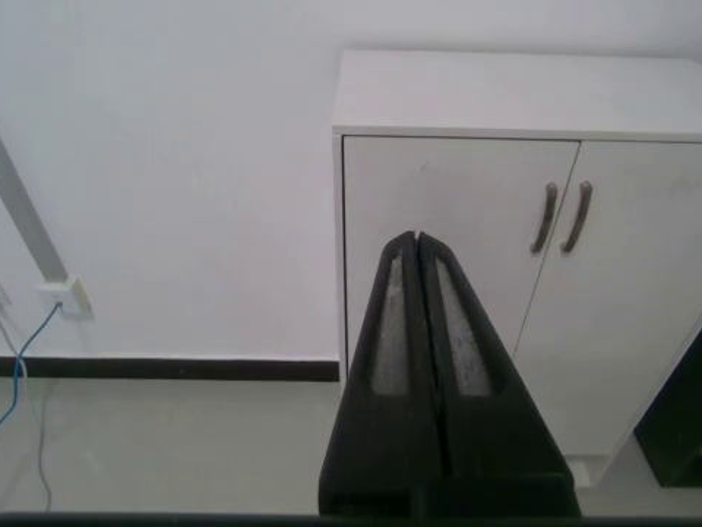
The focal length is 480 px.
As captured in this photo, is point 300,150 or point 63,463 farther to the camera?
point 63,463

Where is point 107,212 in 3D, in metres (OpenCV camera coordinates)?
(-0.407, -0.084, 0.833)

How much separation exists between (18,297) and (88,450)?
0.331 meters

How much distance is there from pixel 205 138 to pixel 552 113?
0.502 meters

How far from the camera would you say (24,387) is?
1.103 meters

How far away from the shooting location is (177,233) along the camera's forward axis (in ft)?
2.816

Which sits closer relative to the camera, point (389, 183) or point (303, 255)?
point (389, 183)

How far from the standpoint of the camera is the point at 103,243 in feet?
2.878

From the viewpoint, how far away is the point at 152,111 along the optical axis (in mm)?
720

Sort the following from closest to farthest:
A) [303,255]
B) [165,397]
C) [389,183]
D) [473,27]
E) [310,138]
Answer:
[389,183], [473,27], [310,138], [303,255], [165,397]

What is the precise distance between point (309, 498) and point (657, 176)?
785 mm

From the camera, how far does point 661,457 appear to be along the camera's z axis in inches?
34.11

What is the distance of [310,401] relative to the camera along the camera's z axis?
41.61 inches

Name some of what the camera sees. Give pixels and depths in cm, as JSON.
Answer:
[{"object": "white cabinet", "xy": [571, 264], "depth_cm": 54.2}]

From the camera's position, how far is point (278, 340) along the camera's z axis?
1.027 metres

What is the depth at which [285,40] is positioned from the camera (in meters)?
0.652

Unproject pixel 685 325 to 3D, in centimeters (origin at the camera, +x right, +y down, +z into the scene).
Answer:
(43.5, 8.1, 60.0)

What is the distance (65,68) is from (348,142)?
18.96 inches
